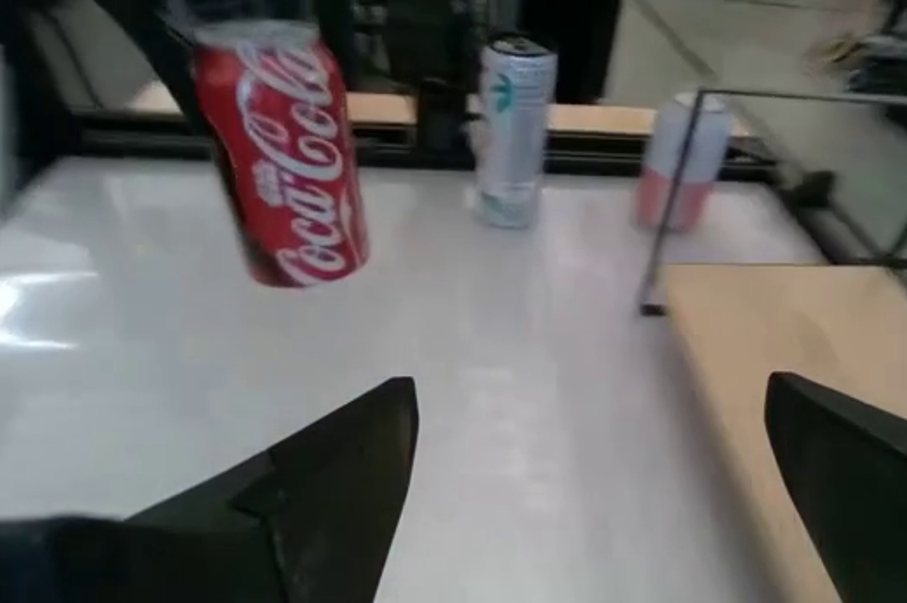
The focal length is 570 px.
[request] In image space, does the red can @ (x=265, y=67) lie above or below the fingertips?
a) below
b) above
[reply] b
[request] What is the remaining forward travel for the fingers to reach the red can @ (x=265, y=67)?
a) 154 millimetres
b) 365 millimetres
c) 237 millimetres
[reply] a
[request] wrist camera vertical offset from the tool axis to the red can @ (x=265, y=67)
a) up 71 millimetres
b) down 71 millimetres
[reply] a
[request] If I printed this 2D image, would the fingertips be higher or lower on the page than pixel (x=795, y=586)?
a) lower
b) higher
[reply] b
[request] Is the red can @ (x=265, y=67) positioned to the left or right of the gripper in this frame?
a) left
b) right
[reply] a
